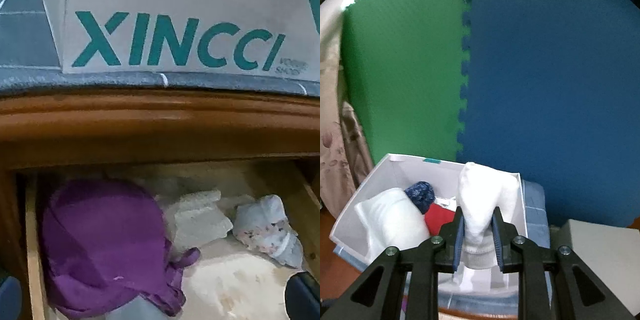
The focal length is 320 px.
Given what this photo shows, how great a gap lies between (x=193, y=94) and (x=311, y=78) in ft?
0.48

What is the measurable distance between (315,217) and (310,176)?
6.2 centimetres

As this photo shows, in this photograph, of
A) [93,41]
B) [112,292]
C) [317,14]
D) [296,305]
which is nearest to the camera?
[296,305]

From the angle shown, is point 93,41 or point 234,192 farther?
point 234,192

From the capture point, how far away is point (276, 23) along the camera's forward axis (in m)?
0.21

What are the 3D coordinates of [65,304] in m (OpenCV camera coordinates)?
(-0.090, 0.136, 0.268)

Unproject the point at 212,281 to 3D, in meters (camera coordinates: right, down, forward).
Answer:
(0.063, 0.144, 0.352)

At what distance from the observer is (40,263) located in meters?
0.26

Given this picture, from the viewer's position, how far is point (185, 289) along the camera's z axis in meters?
0.34

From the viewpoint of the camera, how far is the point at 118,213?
29.9cm

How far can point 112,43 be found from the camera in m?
0.19

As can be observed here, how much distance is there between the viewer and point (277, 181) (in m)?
0.46

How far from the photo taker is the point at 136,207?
30.9cm

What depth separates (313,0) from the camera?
0.21 metres

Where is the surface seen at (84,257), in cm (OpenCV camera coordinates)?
(-7.0, 8.9, 27.4)

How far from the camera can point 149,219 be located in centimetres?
30.3

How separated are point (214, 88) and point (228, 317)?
25.5 centimetres

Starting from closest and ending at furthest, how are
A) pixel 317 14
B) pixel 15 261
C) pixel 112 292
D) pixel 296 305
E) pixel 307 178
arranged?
pixel 296 305, pixel 317 14, pixel 112 292, pixel 15 261, pixel 307 178

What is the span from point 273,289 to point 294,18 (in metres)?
0.31

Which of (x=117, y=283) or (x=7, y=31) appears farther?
(x=117, y=283)

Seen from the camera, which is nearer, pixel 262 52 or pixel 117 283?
pixel 262 52

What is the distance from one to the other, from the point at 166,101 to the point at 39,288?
0.601 ft

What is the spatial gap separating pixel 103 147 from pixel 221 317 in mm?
233
